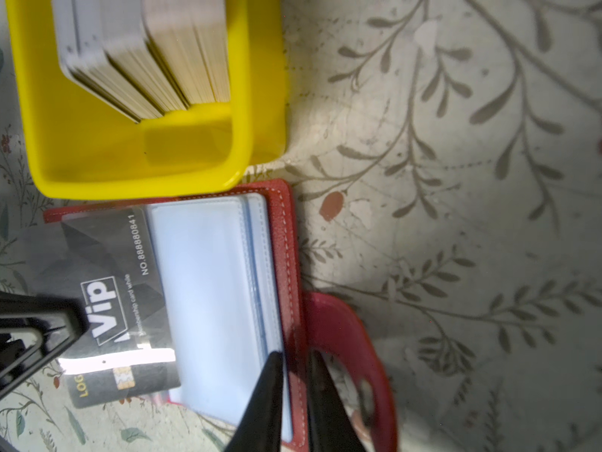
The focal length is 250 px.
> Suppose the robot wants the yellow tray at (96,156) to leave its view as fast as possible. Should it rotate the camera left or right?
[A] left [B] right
[B] right
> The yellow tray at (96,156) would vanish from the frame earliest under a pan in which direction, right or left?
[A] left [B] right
[B] right
